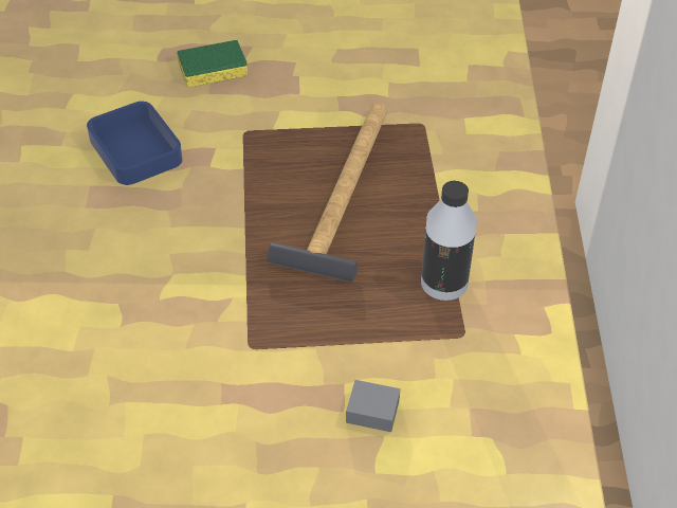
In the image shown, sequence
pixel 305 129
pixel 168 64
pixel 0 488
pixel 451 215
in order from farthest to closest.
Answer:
1. pixel 168 64
2. pixel 305 129
3. pixel 451 215
4. pixel 0 488

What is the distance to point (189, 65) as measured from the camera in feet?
5.263

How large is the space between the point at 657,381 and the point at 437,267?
0.615 metres

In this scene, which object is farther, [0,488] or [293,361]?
[293,361]

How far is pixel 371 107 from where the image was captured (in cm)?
154.5

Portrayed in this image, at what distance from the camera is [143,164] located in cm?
145.6

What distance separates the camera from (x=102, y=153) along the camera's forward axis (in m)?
1.488

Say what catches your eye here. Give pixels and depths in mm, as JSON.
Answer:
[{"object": "bottle", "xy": [449, 243], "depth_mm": 1260}, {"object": "sponge", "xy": [212, 64], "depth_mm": 1606}, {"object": "tray", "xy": [134, 142], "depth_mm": 1522}, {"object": "hammer", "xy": [333, 212], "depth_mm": 1399}]

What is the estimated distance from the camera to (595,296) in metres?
2.170

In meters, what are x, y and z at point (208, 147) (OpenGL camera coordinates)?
(-0.181, 0.148, -1.520)

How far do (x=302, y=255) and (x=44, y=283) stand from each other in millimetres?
320

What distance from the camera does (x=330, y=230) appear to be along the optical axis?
1.381 meters

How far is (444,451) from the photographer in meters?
1.188

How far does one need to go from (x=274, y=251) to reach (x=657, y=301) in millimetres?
708

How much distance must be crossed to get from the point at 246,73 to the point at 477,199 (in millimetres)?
413

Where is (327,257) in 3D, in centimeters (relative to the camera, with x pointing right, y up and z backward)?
(-1.4, -0.5, -134.4)

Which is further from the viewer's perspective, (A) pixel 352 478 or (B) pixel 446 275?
(B) pixel 446 275

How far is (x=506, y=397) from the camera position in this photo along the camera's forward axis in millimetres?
1237
